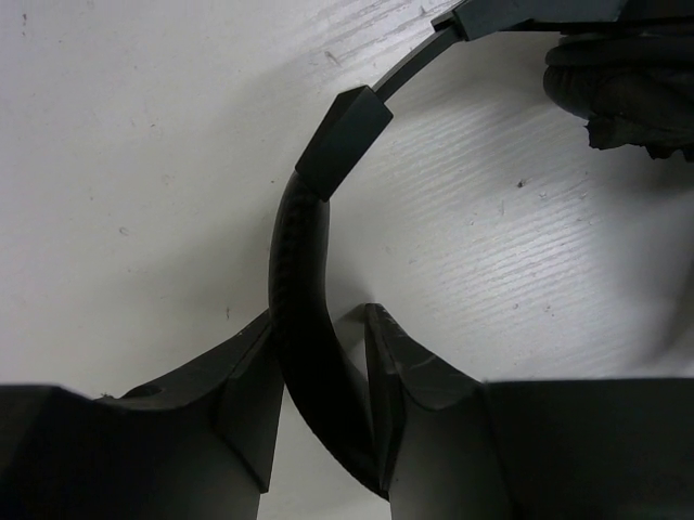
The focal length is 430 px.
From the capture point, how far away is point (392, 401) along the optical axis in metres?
0.083

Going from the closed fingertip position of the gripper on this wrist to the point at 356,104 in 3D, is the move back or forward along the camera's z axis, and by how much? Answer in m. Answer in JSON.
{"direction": "back", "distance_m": 0.055}

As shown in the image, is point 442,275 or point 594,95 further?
point 442,275

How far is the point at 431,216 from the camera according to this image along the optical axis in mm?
142

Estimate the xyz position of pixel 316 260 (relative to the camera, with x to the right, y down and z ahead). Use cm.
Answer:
(-0.8, -0.1, 10.5)

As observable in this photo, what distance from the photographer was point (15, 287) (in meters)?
0.149

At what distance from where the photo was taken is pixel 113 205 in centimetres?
14.1

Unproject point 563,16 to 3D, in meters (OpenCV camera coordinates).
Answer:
(0.043, -0.050, 0.085)

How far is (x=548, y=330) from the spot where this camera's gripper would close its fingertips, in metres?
0.079

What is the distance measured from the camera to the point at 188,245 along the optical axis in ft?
0.475

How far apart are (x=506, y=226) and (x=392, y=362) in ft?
0.250

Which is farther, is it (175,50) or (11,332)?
(11,332)

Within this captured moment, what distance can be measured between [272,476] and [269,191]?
0.115 meters

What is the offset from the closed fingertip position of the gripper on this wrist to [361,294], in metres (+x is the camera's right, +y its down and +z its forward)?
(0.010, -0.006, 0.001)

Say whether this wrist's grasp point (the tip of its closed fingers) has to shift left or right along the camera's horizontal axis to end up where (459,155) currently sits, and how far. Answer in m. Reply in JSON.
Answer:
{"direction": "right", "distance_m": 0.041}

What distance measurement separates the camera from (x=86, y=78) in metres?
0.130

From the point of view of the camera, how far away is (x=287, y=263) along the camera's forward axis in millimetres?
102

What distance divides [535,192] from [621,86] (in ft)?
0.182

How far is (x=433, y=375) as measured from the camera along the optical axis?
83mm

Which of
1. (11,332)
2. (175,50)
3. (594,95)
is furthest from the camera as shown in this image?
(11,332)

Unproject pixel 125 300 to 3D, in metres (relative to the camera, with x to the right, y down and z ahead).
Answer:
(-0.080, 0.012, 0.151)

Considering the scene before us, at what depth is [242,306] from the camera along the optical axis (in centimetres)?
15.1

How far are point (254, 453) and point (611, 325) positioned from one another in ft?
0.434

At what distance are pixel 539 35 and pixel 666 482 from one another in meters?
0.134

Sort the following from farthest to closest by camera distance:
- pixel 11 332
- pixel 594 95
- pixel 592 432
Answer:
pixel 11 332 → pixel 594 95 → pixel 592 432

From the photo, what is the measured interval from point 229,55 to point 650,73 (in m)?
0.109
